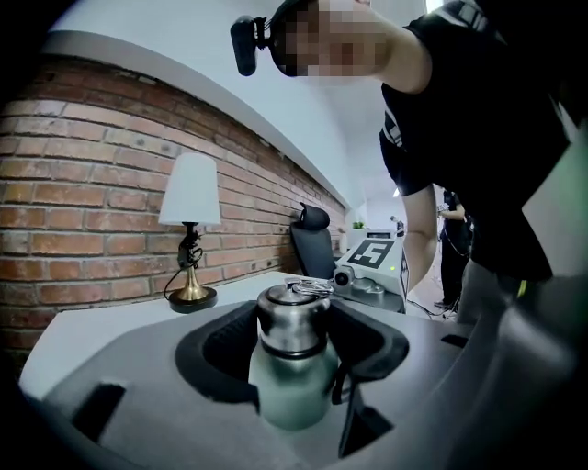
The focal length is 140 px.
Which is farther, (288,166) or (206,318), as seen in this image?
(288,166)

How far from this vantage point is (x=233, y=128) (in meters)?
0.517

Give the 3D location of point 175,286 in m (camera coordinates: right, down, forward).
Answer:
(-0.369, 0.168, 0.334)

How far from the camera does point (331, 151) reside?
1307 mm

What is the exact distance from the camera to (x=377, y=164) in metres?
2.533

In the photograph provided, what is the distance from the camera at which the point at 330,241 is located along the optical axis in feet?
3.720

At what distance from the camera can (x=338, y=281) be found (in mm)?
176

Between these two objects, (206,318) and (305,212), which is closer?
(206,318)

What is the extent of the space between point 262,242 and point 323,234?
1.818 feet

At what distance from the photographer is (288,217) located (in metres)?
0.885

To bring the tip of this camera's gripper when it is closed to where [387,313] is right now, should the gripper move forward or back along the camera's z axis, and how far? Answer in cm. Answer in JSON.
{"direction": "back", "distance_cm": 4.5}

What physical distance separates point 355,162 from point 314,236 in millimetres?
2448

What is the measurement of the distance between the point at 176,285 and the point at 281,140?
0.784 m

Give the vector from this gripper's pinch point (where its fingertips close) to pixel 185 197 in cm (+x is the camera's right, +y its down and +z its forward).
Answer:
(-25.1, -13.2, 14.4)

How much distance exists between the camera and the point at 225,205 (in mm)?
510

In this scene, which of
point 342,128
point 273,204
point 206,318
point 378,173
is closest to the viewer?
point 206,318

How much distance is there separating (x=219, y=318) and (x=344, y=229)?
5.023ft

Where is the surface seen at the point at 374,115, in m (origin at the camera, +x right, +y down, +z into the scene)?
(1.282, -1.907, 1.637)

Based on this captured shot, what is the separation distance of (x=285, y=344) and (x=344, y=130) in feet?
9.538

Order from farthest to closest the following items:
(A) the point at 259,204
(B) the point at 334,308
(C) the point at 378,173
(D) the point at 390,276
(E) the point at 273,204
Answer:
(C) the point at 378,173
(E) the point at 273,204
(A) the point at 259,204
(D) the point at 390,276
(B) the point at 334,308

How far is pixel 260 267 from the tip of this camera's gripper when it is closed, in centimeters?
59.4

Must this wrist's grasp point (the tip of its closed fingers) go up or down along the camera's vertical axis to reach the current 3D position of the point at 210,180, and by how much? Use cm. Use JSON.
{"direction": "up", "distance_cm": 18.8}

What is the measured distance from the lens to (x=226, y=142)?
494 mm

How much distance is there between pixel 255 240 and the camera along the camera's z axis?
0.646m

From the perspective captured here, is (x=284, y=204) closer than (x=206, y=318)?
No

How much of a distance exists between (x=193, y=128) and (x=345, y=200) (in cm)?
183.6

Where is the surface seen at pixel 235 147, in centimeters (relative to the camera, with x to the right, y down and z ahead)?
(-26.7, -38.8, 53.8)
